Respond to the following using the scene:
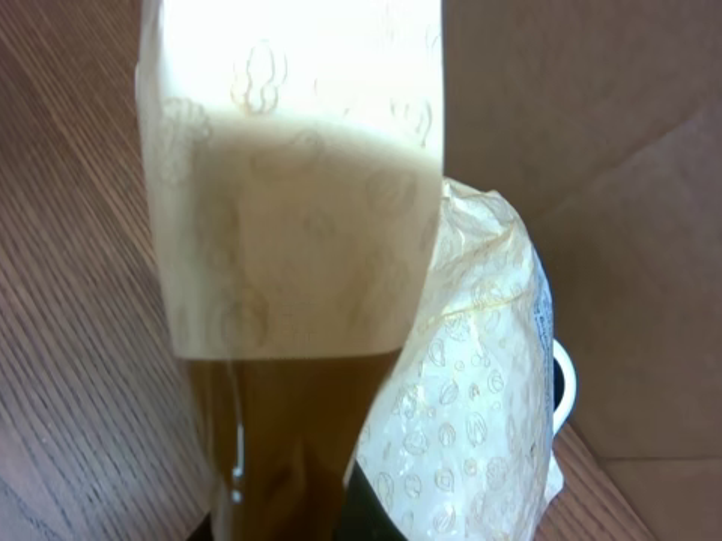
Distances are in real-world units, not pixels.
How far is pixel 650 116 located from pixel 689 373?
121 millimetres

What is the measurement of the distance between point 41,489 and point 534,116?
28.3 cm

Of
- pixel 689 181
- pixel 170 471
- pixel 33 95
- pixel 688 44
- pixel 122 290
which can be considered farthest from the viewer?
pixel 33 95

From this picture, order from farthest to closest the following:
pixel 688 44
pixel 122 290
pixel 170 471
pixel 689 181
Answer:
pixel 122 290, pixel 170 471, pixel 689 181, pixel 688 44

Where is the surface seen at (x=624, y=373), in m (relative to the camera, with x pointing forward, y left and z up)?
(0.267, -0.136, -0.053)

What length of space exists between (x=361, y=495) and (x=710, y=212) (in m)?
0.198

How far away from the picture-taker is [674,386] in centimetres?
24.9

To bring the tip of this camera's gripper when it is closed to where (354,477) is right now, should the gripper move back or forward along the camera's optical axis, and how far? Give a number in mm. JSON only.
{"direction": "back", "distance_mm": 23}

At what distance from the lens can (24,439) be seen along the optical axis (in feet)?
0.677

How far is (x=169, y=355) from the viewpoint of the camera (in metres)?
0.241

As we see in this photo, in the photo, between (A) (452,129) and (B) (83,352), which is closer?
(B) (83,352)

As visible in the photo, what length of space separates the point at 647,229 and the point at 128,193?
0.852ft

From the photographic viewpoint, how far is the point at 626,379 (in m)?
0.268

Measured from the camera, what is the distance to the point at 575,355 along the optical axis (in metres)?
0.286

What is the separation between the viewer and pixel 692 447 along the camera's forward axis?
257mm

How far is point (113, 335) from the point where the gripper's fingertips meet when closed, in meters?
0.182

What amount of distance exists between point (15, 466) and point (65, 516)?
31 mm

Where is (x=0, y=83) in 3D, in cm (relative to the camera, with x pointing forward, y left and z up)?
(26.1, 20.9, 10.9)

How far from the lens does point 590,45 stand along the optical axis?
20.5 cm

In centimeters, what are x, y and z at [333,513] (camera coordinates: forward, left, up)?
(6.3, 0.4, -3.1)

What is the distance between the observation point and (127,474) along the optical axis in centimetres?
21.6

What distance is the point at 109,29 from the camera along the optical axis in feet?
0.982

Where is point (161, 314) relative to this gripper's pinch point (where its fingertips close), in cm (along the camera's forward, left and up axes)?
(15.3, 9.5, 1.1)

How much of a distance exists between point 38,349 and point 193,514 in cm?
10.9

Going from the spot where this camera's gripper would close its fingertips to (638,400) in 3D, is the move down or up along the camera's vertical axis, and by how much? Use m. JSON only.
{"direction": "down", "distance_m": 0.033}

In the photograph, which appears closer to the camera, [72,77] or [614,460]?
[72,77]

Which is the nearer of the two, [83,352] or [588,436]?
[83,352]
